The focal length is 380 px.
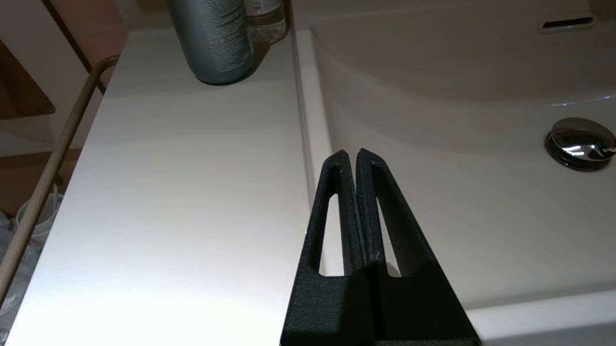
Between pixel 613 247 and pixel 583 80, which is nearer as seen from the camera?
pixel 613 247

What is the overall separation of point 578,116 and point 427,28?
22.4 centimetres

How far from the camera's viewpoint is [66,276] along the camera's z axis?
29.7 centimetres

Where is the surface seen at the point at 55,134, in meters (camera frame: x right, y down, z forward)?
(-0.442, -0.066, 0.667)

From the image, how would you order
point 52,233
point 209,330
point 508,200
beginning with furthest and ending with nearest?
1. point 508,200
2. point 52,233
3. point 209,330

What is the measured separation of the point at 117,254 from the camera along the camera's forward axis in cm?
30.6

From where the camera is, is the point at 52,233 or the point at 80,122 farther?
the point at 80,122

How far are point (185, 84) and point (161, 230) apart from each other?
0.653ft

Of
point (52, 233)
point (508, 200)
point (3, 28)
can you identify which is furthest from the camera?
point (3, 28)

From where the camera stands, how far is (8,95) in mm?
568

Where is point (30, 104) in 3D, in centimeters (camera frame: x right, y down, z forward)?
(-43.6, -10.7, 60.2)

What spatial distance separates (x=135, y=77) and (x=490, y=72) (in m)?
0.431

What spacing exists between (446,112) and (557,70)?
0.147m

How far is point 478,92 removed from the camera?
1.533 ft

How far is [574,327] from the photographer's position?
19.7 cm

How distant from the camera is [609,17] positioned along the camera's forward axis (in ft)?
1.391

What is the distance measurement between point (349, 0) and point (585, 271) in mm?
368

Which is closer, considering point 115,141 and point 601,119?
point 115,141

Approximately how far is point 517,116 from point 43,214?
546mm

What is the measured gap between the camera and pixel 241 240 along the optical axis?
1.003 feet

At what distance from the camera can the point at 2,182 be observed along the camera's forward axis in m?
0.757

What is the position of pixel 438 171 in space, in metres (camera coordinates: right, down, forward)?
(0.142, -0.002, 0.408)

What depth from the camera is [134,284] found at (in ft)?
0.945
